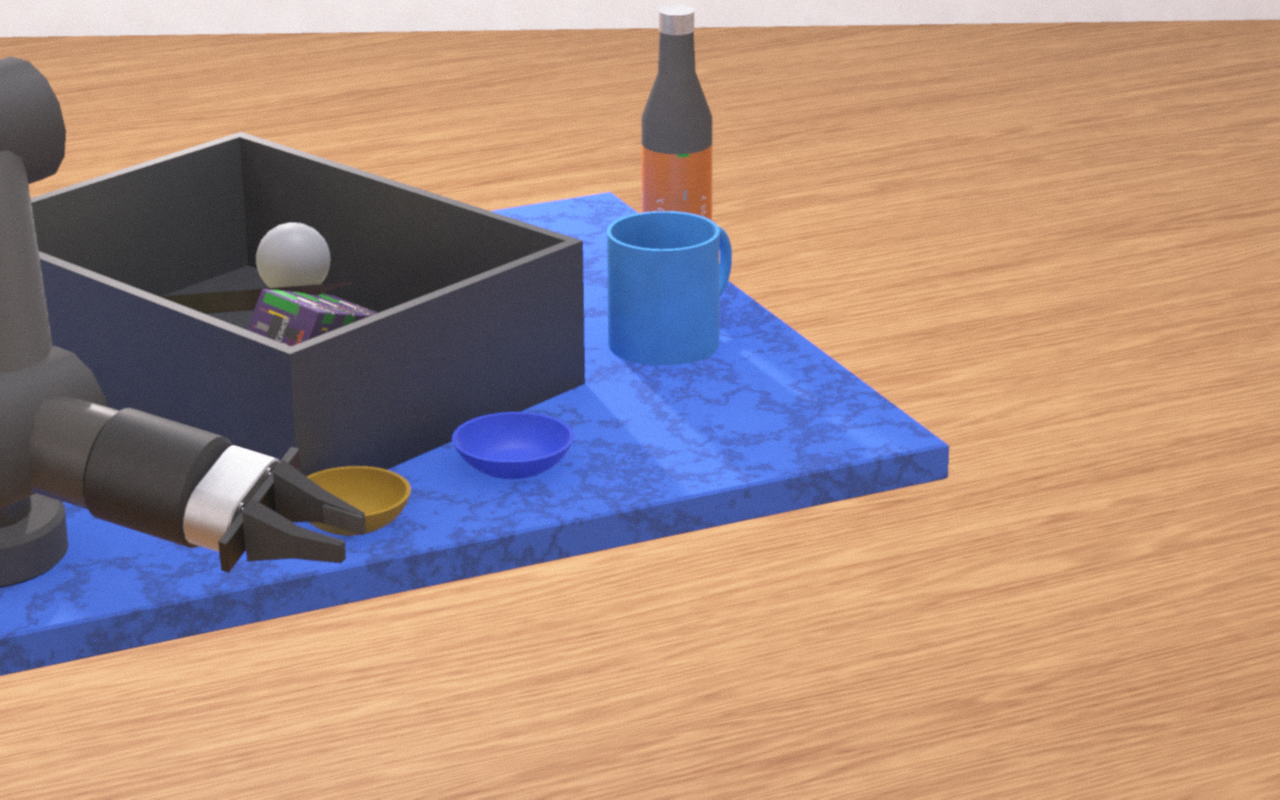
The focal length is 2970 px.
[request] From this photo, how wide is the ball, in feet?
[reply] 0.2 feet
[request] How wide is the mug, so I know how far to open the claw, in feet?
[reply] 0.3 feet
